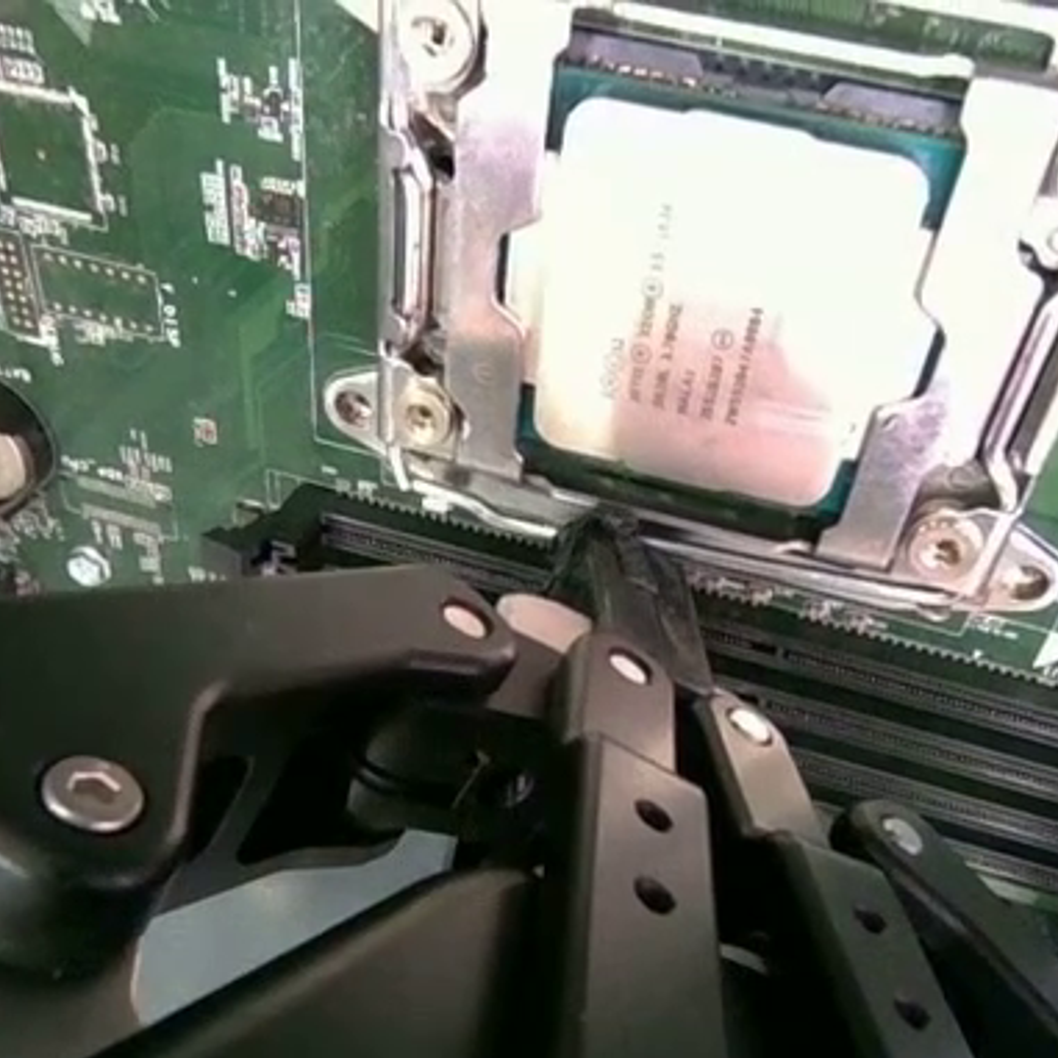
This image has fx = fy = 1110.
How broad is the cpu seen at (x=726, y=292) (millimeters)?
45 millimeters

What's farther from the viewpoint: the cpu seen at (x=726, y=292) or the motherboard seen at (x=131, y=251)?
The motherboard

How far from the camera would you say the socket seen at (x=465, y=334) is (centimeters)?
14 centimeters

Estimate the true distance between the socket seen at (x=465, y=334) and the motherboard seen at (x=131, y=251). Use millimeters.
53 millimeters

